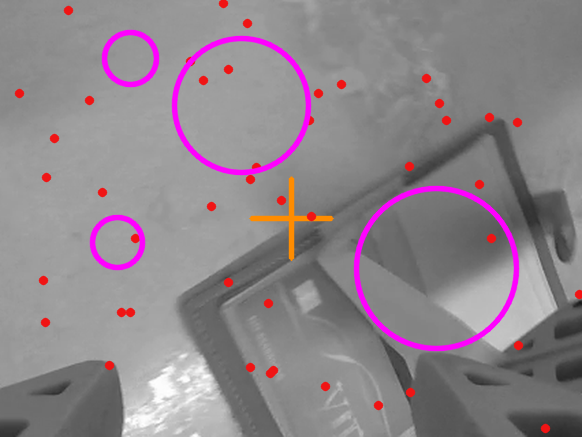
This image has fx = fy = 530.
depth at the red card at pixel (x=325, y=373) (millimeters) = 217
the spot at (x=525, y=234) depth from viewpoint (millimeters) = 250
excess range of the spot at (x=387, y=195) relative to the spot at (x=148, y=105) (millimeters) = 45
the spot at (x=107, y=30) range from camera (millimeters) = 162
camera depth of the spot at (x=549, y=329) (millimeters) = 181
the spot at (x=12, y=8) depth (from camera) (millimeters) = 150
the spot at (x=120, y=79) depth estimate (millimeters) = 166
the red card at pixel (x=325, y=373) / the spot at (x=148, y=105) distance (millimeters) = 125
